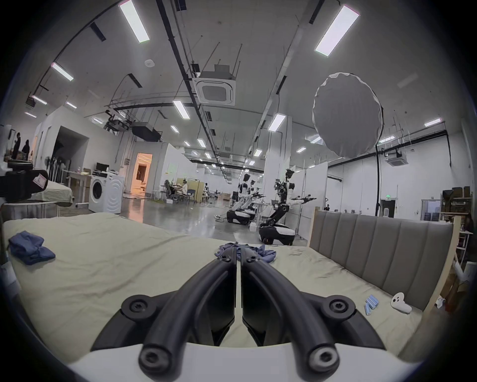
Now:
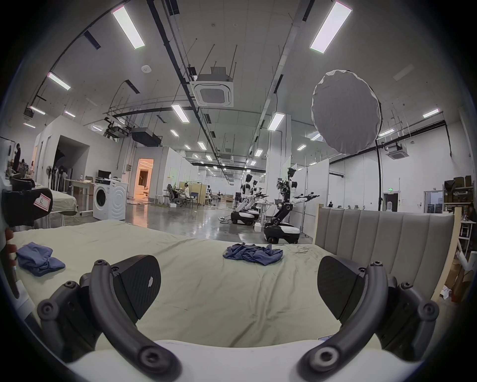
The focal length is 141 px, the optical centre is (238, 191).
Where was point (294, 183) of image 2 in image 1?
[292, 185]
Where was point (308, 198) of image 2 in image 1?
[305, 200]
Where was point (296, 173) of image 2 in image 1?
[294, 175]
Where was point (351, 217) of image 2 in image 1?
[347, 221]
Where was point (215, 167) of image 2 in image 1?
[213, 165]
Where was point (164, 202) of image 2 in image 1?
[161, 197]
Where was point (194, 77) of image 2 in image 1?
[197, 73]
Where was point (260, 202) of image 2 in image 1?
[256, 202]
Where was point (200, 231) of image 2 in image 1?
[195, 228]
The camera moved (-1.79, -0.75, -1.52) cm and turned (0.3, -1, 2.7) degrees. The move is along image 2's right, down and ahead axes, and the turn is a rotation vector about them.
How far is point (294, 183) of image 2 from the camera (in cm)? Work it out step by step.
In image 1: (292, 185)
Lens distortion: small
Without the rotation = (292, 185) rotated by (-0.3, 1, -2.7) degrees = (294, 183)
Parallax in x = 294 - 294 = 0 px, too small to triangulate
Depth by eye ~ 249.3 cm
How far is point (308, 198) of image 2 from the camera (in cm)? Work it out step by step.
In image 1: (305, 200)
Lens distortion: too large to triangulate
Depth by eye ~ 247.9 cm
